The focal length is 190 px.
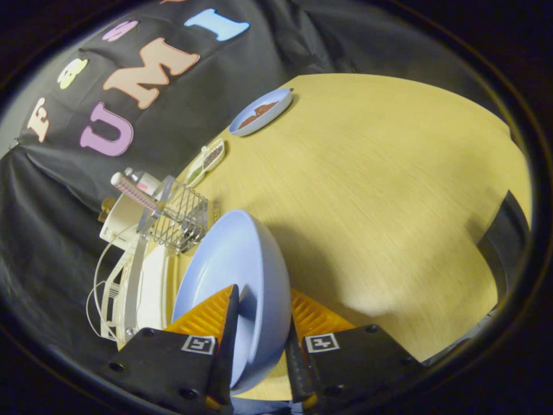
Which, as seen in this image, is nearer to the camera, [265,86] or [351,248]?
[351,248]

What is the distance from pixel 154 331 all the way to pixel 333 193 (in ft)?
0.629

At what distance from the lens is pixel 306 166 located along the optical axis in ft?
0.766

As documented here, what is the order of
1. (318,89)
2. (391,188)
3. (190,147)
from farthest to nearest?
(190,147) > (318,89) > (391,188)

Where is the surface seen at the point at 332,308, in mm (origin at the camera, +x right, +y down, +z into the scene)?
(43, 85, 117)

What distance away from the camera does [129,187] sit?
0.143m

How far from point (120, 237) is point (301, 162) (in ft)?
1.968

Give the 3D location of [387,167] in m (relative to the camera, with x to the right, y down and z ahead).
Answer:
(0.111, -0.046, 0.160)

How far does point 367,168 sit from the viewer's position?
175mm

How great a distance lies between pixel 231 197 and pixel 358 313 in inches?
10.20

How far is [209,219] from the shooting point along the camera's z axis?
26.8 centimetres

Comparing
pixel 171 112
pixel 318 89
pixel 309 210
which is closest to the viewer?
pixel 309 210

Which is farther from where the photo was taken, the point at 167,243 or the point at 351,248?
the point at 167,243

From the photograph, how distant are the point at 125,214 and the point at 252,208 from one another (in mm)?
523

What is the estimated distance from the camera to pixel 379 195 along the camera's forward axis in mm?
151

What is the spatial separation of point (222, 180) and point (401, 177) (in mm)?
313

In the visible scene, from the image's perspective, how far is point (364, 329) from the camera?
0.211 ft

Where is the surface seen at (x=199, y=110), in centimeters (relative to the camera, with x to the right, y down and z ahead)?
(-33.5, -50.4, 69.1)

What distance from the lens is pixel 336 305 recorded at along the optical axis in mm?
117

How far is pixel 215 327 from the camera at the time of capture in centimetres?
7.8

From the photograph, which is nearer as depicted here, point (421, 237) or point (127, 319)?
point (421, 237)

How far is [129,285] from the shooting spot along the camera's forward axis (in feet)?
0.589

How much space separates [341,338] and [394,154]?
189 millimetres
